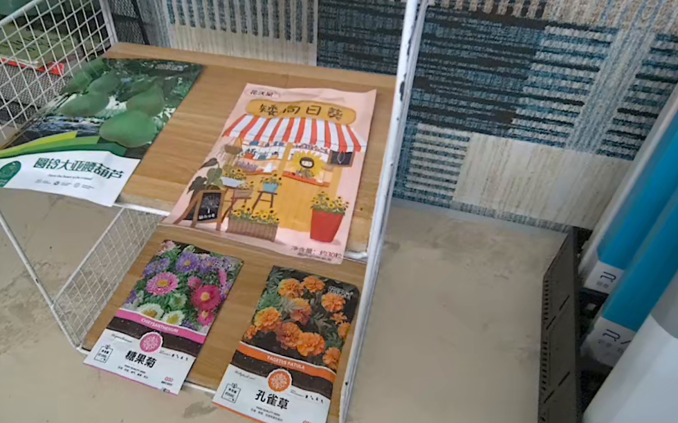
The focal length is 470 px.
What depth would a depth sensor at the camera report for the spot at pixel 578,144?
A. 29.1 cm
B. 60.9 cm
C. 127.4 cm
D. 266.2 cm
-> B.
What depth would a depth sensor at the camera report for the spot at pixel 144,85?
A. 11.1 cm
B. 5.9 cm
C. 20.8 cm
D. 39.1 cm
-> D.
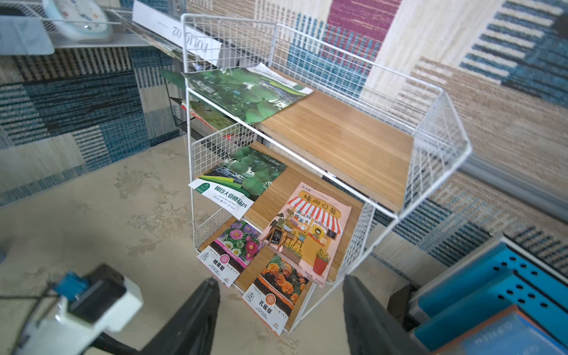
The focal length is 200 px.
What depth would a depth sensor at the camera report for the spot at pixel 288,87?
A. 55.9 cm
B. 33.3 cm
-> B.
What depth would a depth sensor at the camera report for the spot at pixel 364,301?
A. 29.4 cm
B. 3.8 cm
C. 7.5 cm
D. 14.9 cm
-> C.
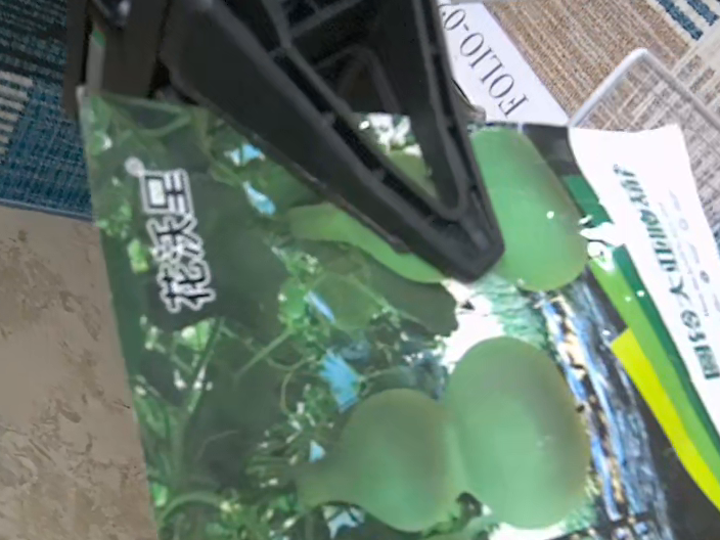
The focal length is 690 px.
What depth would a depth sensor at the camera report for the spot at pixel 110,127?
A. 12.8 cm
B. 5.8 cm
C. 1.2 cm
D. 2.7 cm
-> A.
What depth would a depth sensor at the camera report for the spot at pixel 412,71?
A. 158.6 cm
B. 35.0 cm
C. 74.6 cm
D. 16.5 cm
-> D.
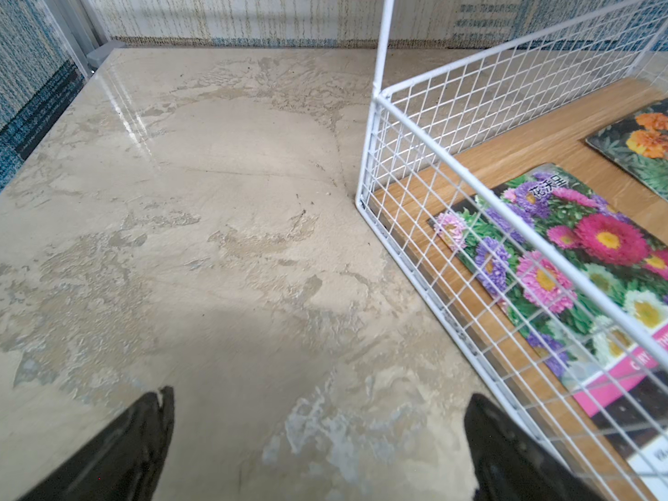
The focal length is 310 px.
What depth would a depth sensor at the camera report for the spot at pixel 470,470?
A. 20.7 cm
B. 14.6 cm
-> B.
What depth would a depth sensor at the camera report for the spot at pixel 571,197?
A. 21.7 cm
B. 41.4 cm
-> A.
